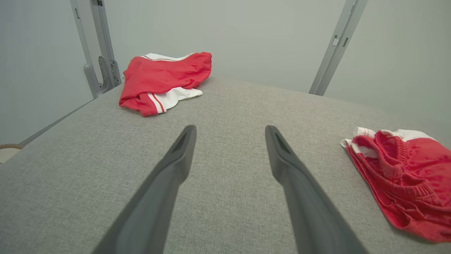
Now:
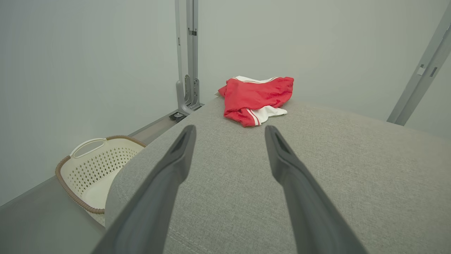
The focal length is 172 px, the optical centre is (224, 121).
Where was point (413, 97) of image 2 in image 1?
[329, 67]
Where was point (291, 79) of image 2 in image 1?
[209, 54]
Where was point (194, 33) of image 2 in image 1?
[99, 2]
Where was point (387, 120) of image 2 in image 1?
[309, 91]
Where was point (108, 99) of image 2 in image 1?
out of view
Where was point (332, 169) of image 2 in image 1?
[240, 154]
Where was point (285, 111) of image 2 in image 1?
[200, 92]
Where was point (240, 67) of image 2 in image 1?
[163, 44]
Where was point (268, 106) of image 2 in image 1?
[178, 88]
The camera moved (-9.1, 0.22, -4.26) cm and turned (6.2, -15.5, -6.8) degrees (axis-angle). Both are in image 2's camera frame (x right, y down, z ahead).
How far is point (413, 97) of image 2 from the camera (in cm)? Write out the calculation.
Same point in image 1: (329, 67)
Lens distortion: too large to triangulate
Estimated depth ≈ 58.1 cm
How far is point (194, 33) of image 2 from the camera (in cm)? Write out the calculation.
Same point in image 1: (99, 2)
Lens distortion: too large to triangulate
Estimated depth ≈ 83.5 cm
